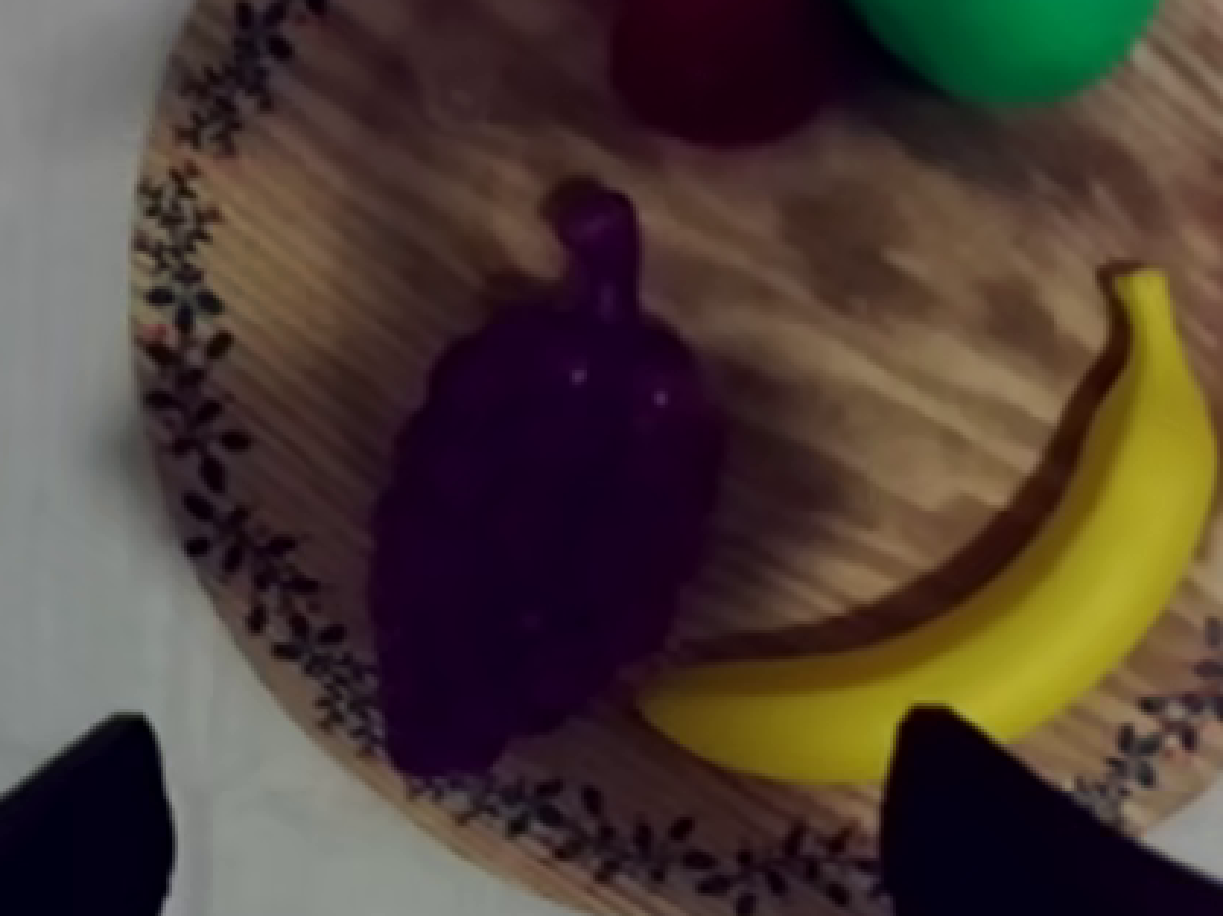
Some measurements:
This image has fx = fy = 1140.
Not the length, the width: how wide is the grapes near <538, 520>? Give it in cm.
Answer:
Around 6.2 centimetres
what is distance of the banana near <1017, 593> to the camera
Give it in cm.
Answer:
Around 22.1 centimetres
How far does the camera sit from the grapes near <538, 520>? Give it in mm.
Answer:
Around 209 millimetres
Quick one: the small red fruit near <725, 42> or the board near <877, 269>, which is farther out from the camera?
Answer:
The board
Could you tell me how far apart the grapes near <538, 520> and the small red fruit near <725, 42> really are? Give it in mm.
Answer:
Around 95 millimetres
